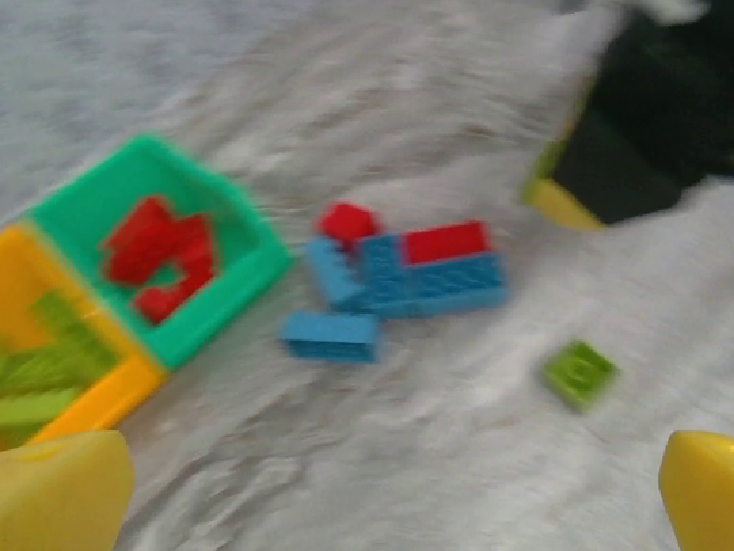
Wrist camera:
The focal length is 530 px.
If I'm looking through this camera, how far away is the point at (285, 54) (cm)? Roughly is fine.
Somewhere near 63 cm.

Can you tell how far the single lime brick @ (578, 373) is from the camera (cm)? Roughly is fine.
32 cm, roughly.

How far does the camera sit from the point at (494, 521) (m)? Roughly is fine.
Its depth is about 0.30 m.

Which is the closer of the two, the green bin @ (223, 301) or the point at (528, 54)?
The green bin @ (223, 301), by the look of it.

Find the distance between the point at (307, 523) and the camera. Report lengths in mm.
It's roughly 319 mm from the lens.

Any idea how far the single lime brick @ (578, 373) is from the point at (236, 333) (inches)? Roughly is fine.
Just about 10 in.

